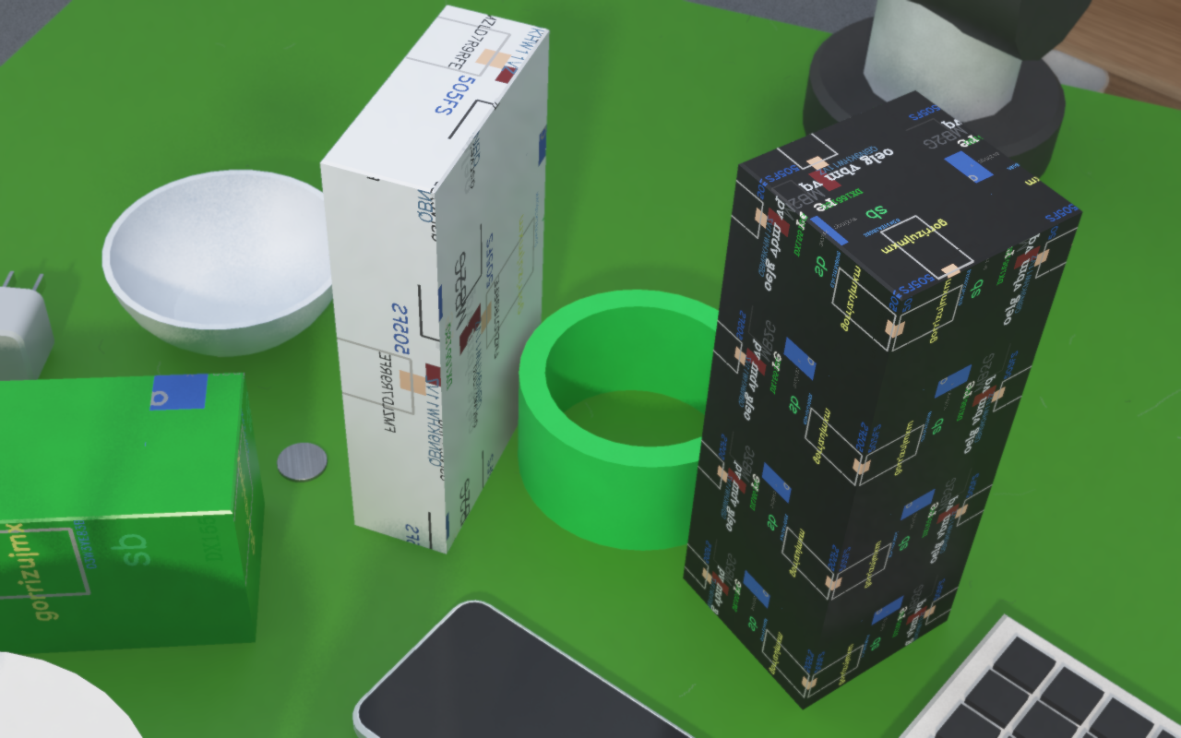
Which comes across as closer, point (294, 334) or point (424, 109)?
point (424, 109)

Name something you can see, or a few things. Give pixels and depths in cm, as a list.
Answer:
- bowl (222, 261): 71.5 cm
- coin (302, 462): 63.8 cm

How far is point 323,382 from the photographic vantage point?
67.3 cm

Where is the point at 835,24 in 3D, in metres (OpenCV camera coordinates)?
(0.330, -0.464, 2.170)

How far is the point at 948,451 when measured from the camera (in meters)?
0.506

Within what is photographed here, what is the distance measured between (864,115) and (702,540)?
17.3 centimetres

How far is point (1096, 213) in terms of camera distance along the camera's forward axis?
0.775 metres

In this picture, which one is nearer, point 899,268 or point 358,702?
point 899,268

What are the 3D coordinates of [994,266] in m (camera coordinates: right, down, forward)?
(0.112, -0.029, 0.449)

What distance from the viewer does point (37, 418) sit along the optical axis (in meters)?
0.553

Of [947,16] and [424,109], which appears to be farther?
[947,16]

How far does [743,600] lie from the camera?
573mm

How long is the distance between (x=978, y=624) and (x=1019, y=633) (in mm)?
22

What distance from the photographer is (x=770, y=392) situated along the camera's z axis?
50.3 centimetres

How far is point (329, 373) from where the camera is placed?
2.221 ft

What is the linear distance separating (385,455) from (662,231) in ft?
0.729

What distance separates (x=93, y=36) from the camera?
845 mm

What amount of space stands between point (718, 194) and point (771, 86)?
9.7 cm
